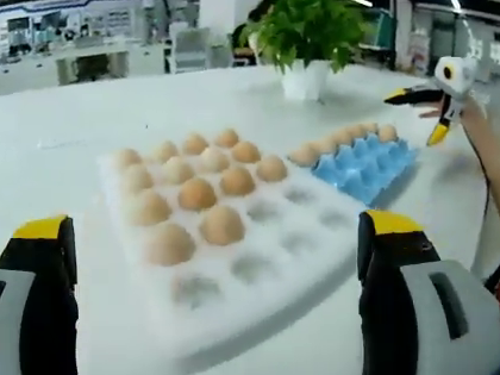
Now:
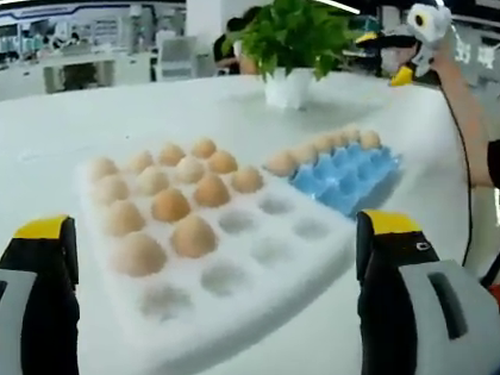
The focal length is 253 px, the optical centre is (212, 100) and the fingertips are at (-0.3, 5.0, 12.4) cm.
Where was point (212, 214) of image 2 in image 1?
[238, 203]
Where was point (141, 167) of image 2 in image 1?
[165, 156]
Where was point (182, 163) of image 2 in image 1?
[206, 153]
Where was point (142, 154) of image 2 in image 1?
[165, 144]
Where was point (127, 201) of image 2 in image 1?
[153, 191]
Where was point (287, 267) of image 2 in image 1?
[313, 255]
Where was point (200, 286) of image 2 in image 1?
[229, 274]
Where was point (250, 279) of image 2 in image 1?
[278, 267]
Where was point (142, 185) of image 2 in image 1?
[167, 174]
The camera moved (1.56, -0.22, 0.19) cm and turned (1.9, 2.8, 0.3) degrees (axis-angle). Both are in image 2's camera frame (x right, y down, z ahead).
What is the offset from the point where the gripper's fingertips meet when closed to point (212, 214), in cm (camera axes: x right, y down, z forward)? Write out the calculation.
Same point in image 1: (238, 203)
Lens distortion: too large to triangulate
Depth: about 24.1 cm
Right of the camera: about 0.0 cm
Down from the camera: about 11.7 cm
Offset = (right, down, depth) - fingertips = (0.0, 11.7, 24.1) - (-0.3, 5.0, 12.4) = (0.3, 6.7, 11.7) cm
Between the fingers? no
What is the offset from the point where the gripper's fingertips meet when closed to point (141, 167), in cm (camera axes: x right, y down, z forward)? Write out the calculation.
Same point in image 1: (165, 156)
Lens distortion: too large to triangulate
Depth: about 31.1 cm
Right of the camera: about -9.2 cm
Down from the camera: about 8.7 cm
Offset = (right, down, depth) - fingertips = (-9.2, 8.7, 31.1) - (-0.3, 5.0, 12.4) = (-8.9, 3.7, 18.7) cm
Between the fingers? no
